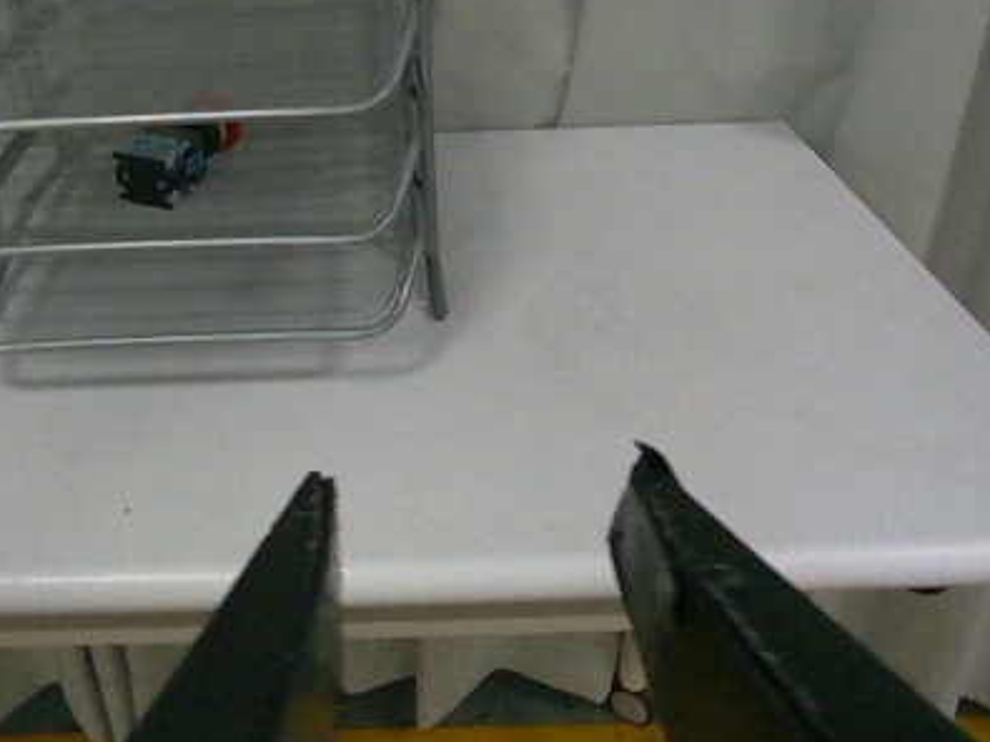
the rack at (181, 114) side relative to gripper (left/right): left
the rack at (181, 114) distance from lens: 18.9 inches
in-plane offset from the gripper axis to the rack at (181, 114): left by 3.6 inches; down by 4.3 inches
